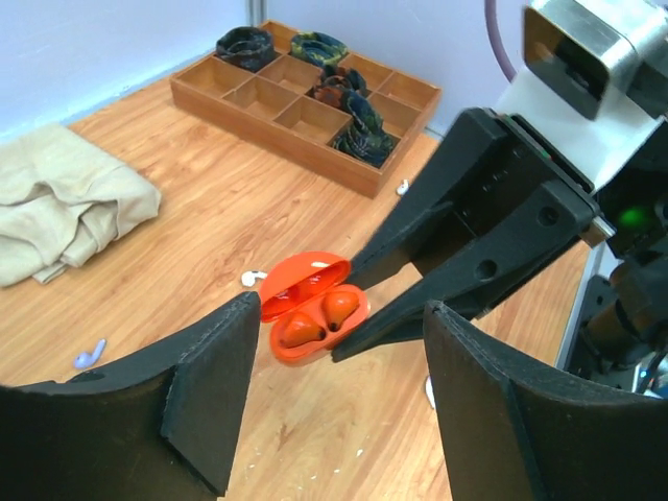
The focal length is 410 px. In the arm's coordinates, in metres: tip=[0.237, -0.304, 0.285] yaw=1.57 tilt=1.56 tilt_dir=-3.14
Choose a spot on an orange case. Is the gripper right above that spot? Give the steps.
Orange case: pixel (297, 284)
Spot straight below the gripper: (329, 346)
Error right in the picture ~ -0.016 m
Error up in the picture ~ 0.022 m
Picture right, in the arm's axes = (cos(yaw), sin(yaw)) = (cos(1.57), sin(1.57)) = (0.001, 1.000)
Picture up, in the arm's axes = (-sin(yaw), cos(yaw)) = (-1.000, 0.001)
Move = error right * picture right + error up * picture up = -0.016 * (0.001, 1.000) + 0.022 * (-1.000, 0.001) = (-0.022, -0.016) m
Goal = tip + move = (0.237, -0.304) + (-0.022, -0.016) = (0.215, -0.320) m
Length of the move = sqrt((-0.022)**2 + (-0.016)**2) = 0.027 m
Lined up (within 0.02 m)? 0.027 >= 0.02, so no
